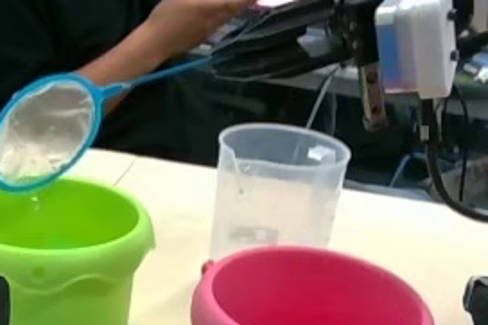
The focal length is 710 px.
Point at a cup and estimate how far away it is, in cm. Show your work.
Location: (278, 173)
Edges: (217, 189), (338, 199)
Size in the image = √((338 - 217)² + (199 - 189)²) = 121 px
Real size ≈ 9.6 cm
Depth = focal length × real size / size in the image = 710 × 9.6 / 121 = 56.3 cm
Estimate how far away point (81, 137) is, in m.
0.426
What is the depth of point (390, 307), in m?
0.378
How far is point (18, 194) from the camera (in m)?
0.449
